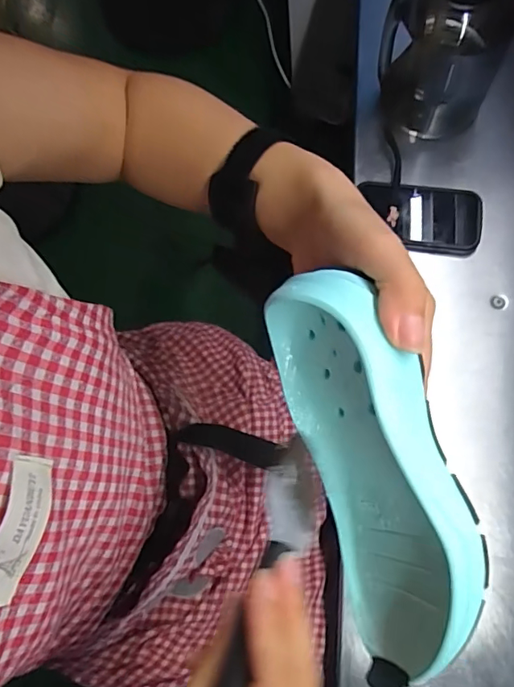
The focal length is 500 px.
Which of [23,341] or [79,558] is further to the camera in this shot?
[79,558]

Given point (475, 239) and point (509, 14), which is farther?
point (475, 239)

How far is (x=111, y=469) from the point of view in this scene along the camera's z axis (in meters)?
0.297

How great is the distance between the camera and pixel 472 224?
0.592 metres

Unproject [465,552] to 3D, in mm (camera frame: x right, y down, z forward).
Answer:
(89, 89, 202)

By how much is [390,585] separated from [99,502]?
167 mm

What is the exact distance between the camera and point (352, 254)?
0.222 m

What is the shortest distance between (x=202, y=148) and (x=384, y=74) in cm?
40.9

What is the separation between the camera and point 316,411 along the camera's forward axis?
0.254m

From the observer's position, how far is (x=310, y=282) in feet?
0.712

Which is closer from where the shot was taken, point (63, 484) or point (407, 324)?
point (407, 324)

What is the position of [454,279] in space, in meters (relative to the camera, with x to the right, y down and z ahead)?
(0.237, -0.076, 0.582)

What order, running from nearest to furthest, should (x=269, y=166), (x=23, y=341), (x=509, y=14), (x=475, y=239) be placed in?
(x=23, y=341) < (x=269, y=166) < (x=509, y=14) < (x=475, y=239)

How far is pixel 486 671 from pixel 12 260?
0.558m

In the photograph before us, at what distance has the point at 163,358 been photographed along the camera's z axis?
1.791ft

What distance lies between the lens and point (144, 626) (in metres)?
0.485

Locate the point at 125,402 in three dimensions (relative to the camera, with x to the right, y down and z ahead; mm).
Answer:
(-81, 37, 321)

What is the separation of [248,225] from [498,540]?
1.417 ft

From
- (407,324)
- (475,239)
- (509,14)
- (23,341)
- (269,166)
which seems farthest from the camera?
(475,239)

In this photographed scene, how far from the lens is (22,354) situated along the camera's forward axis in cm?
24.1

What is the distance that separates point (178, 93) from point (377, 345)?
228 millimetres

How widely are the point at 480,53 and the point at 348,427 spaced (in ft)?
1.650

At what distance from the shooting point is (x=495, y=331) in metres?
0.562
